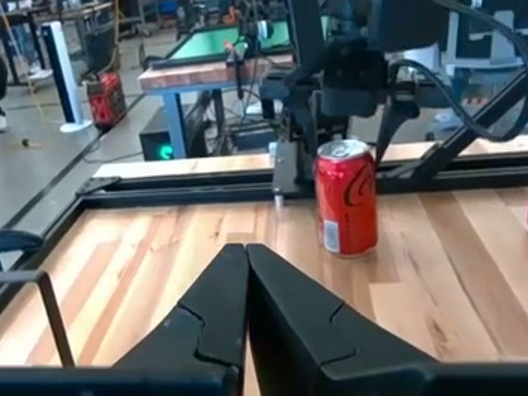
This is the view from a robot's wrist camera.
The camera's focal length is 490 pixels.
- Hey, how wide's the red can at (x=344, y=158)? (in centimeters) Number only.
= 6.3
